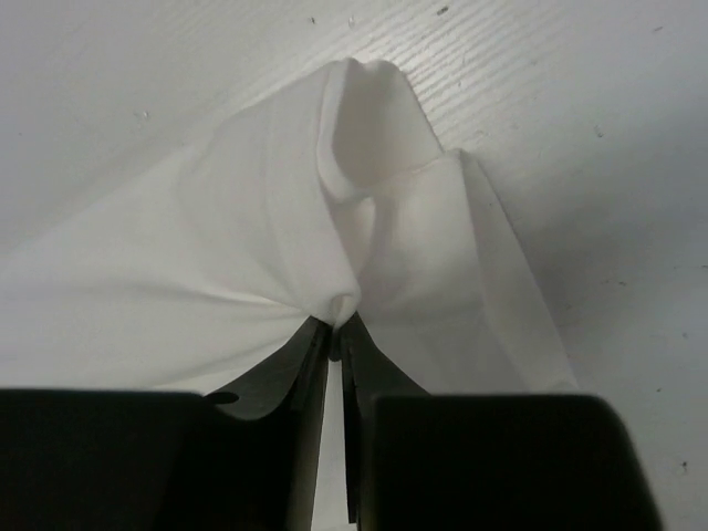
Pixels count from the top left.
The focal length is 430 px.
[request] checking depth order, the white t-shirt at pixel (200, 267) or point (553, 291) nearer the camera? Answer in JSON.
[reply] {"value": "point (553, 291)"}
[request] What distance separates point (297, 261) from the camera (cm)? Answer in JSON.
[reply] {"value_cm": 19.0}
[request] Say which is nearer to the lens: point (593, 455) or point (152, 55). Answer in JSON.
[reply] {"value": "point (593, 455)"}
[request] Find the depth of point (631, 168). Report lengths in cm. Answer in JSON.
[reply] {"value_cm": 15.9}
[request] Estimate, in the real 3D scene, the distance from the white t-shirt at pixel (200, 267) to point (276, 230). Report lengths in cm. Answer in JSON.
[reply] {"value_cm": 4.9}
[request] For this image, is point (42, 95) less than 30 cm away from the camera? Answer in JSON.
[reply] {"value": true}
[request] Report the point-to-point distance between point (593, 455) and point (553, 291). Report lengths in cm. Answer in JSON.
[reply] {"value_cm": 16.0}
